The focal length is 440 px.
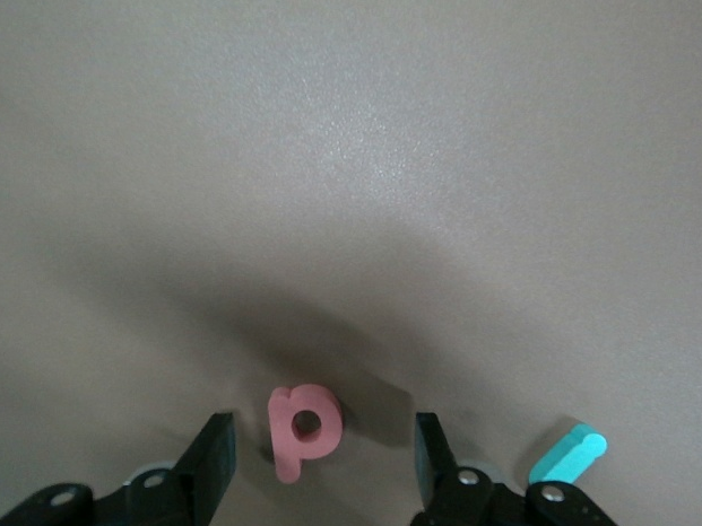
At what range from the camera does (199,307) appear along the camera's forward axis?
15.2cm

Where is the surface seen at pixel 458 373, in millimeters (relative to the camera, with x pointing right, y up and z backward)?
(38, -39, -155)

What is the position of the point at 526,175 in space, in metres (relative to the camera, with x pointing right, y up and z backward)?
(0.059, 0.030, -0.147)

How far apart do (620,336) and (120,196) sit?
180 millimetres

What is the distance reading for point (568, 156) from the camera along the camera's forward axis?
0.481 feet

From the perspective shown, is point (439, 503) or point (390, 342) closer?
point (439, 503)

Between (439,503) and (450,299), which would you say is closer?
(439,503)

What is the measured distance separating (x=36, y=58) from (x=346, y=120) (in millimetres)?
102

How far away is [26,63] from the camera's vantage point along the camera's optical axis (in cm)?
14.2

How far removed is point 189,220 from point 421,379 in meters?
0.098

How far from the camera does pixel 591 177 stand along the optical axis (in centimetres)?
14.7

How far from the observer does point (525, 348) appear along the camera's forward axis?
0.154m

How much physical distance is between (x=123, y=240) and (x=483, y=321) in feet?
0.417

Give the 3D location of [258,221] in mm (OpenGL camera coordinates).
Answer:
(-31, 14, -148)

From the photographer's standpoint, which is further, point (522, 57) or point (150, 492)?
point (522, 57)

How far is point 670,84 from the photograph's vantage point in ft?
0.472

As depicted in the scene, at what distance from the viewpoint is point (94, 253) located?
14.9 centimetres

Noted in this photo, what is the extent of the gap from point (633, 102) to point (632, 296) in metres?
0.066

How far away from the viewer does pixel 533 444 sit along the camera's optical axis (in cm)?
15.9

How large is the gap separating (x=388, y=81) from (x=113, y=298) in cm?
11.9

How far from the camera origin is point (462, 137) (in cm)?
14.6
